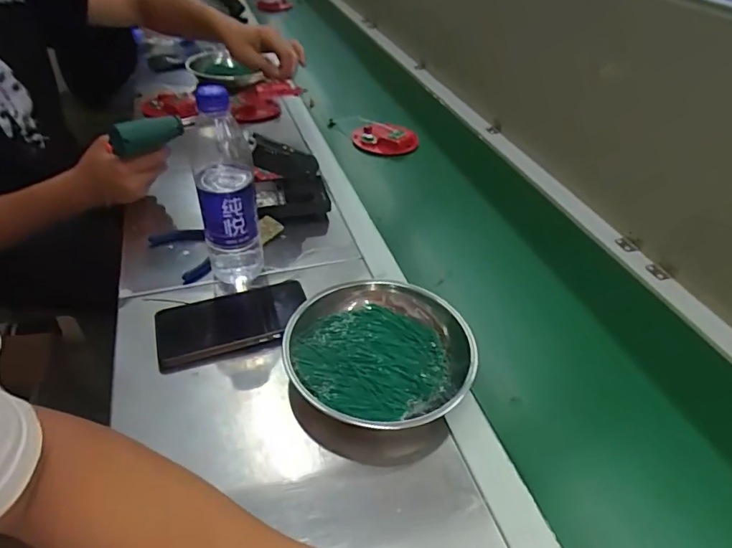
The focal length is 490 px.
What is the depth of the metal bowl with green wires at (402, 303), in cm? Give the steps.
Edge pixels: (281, 354), (478, 354)
True size ≈ 20.0 cm
Size in pixels = 478 - 281 = 197 px
Distance = focal length · true size / size in pixels = 490 · 20.0 / 197 = 49.7 cm
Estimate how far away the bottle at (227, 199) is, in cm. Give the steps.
Edge pixels: (206, 84), (243, 290)
True size ≈ 23.5 cm
Size in pixels = √((243 - 206)² + (290 - 84)²) = 209 px
Distance = focal length · true size / size in pixels = 490 · 23.5 / 209 = 55.1 cm
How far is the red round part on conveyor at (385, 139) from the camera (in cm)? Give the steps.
Edge pixels: (351, 136), (419, 143)
True size ≈ 12.7 cm
Size in pixels = √((419 - 351)² + (143 - 136)²) = 68 px
Distance = focal length · true size / size in pixels = 490 · 12.7 / 68 = 91.5 cm
